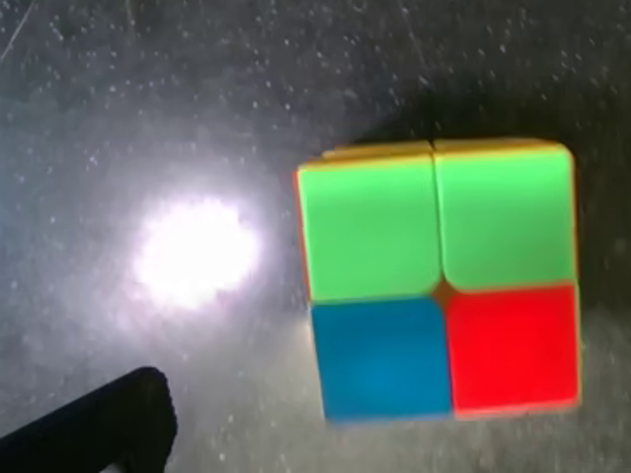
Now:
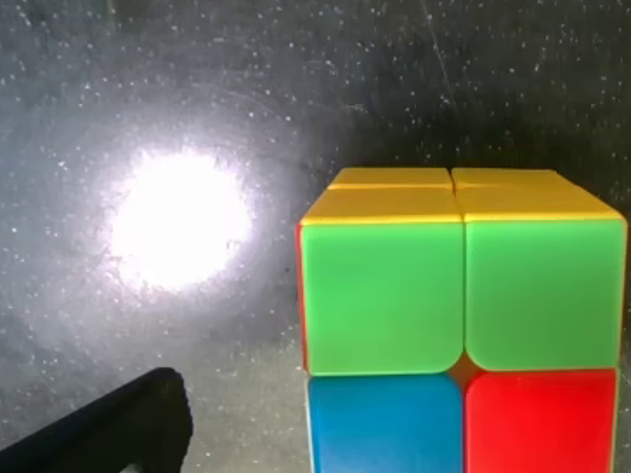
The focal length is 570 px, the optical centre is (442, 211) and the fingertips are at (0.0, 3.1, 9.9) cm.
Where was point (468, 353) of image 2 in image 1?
[445, 274]
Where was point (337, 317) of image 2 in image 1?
[332, 249]
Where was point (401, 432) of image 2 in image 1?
[393, 349]
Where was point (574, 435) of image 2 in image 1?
[542, 345]
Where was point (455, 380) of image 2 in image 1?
[436, 302]
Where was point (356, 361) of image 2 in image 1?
[350, 286]
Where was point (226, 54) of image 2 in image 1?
[231, 54]
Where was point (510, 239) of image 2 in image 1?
[474, 171]
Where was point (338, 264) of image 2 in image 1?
[330, 201]
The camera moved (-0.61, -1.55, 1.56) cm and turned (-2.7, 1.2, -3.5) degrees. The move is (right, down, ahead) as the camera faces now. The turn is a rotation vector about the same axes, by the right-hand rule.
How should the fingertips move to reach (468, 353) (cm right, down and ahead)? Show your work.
Match in image 1: (445, 274)
Lens distortion: small
Corrected for the turn = (445, 274) rotated by (2.7, -1.2, 3.5) degrees = (430, 247)
Shift in y = 247 - 353 = -106 px
Pixels from centre = 247 - 211 = 36 px
Depth = (focal length × move down - pixels from centre × move ahead) / shift = (570 × (-1.55) - 36 × 1.56) / (-106) = (-883.5 - 56.16) / (-106) = -939.66 / (-106) = 8.9 cm
Right of the camera = (x - centre x) × depth / focal length = (468 - 442) × 8.9 / 570 = 0.4 cm
Down from the camera = (y - centre y) × depth / focal length = (353 - 211) × 8.9 / 570 = 2.2 cm
Offset = (right, down, depth) - fingertips = (0.4, 2.2, 8.9) - (0.0, 3.1, 9.9) = (0.4, -0.9, -1.0) cm
If I closed now, would that point be between the fingertips? maybe
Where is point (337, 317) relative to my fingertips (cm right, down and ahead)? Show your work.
Match in image 1: (332, 249)
Lens distortion: small
Corrected for the turn = (332, 249) rotated by (2.7, -1.2, 3.5) degrees = (318, 215)
Shift in y = 215 - 317 = -102 px
Pixels from centre = 215 - 211 = 4 px
Depth = (focal length × move down - pixels from centre × move ahead) / shift = (570 × (-1.55) - 4 × 1.56) / (-102) = (-883.5 - 6.24) / (-102) = -889.74 / (-102) = 8.7 cm
Right of the camera = (x - centre x) × depth / focal length = (337 - 442) × 8.7 / 570 = -1.6 cm
Down from the camera = (y - centre y) × depth / focal length = (317 - 211) × 8.7 / 570 = 1.6 cm
Offset = (right, down, depth) - fingertips = (-1.6, 1.6, 8.7) - (0.0, 3.1, 9.9) = (-1.6, -1.5, -1.2) cm
If I closed now, would that point be between the fingertips? maybe
